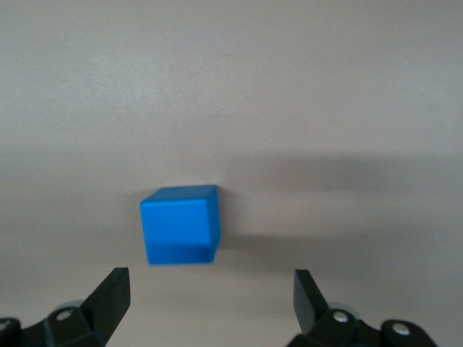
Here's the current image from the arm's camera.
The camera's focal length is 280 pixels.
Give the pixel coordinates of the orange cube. No orange cube in this image.
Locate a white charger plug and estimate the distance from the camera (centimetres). Not in frame.
